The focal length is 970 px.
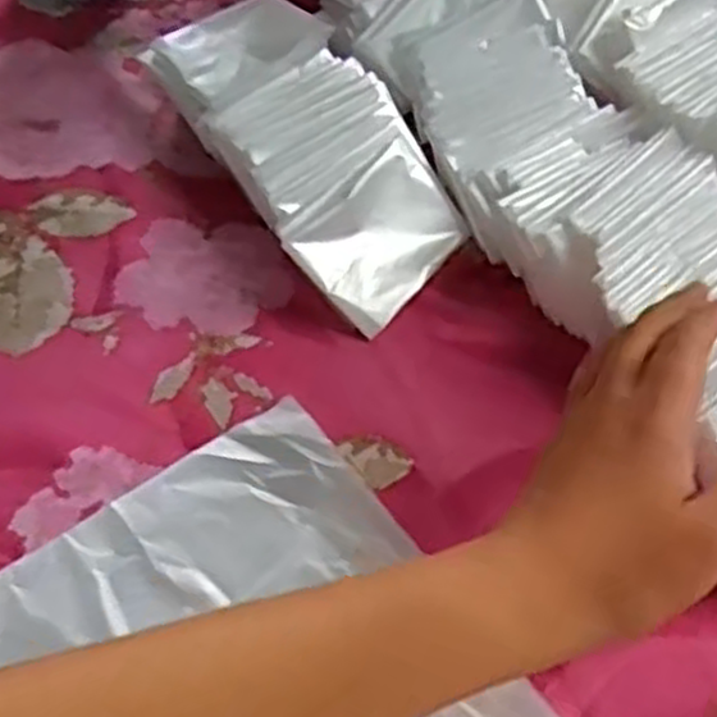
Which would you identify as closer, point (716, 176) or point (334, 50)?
point (716, 176)

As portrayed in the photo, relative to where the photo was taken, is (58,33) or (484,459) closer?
(484,459)

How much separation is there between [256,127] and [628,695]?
32.1cm

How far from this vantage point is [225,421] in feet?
1.48

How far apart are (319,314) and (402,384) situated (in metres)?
0.06

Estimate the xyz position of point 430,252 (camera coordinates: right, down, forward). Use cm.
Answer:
(3.7, -5.4, 49.1)

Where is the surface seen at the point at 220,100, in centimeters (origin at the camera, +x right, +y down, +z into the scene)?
(-7.2, -13.7, 51.6)

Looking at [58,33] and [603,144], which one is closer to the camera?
[603,144]

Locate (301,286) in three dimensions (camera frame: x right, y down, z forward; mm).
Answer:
(-28, -37, 492)

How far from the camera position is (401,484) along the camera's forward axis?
43.0 cm

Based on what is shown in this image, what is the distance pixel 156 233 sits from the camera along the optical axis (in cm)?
51.3

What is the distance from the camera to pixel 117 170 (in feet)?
1.79

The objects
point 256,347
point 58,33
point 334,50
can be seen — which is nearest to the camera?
point 256,347

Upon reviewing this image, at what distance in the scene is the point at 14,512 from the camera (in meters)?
0.43

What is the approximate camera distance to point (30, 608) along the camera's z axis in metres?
0.40

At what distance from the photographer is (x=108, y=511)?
424mm

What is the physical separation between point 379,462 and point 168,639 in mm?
169

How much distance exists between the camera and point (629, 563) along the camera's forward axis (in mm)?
292

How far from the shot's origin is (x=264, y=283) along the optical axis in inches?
19.43

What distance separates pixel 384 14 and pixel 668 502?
13.64 inches

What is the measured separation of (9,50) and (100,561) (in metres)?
0.34

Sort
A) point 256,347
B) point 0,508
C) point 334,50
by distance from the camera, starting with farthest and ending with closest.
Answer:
point 334,50
point 256,347
point 0,508

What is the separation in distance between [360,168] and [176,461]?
168 mm
